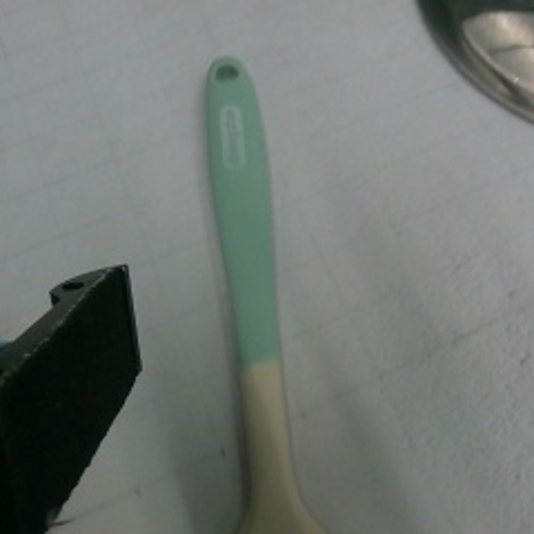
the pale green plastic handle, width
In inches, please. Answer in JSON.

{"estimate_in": 0.7}

